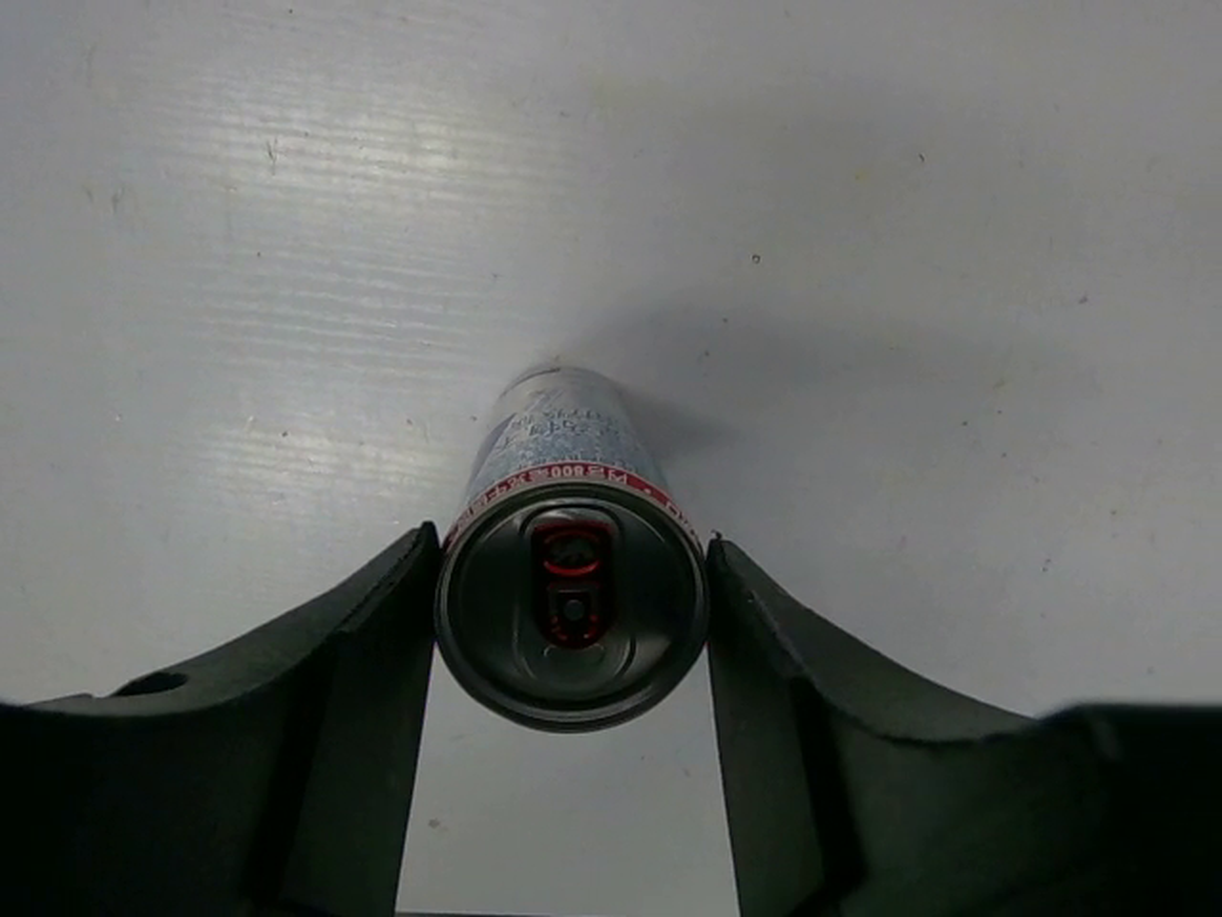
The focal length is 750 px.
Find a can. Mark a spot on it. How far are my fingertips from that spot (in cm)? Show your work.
Where the fingertips would meet: pixel (578, 552), depth ≈ 14.9 cm
Can: pixel (569, 591), depth ≈ 13.3 cm
Forward = object depth - fingertip depth = 13.3 - 14.9 = -1.6 cm
Right of the fingertips ≈ -0.1 cm
Down from the fingertips ≈ 0.5 cm
Distance = sqrt(forward^2 + right^2 + down^2) = sqrt((-1.6)^2 + (-0.1)^2 + 0.5^2) = 1.7 cm
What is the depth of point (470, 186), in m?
0.24
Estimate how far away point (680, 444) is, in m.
0.27
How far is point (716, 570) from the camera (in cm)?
12.1
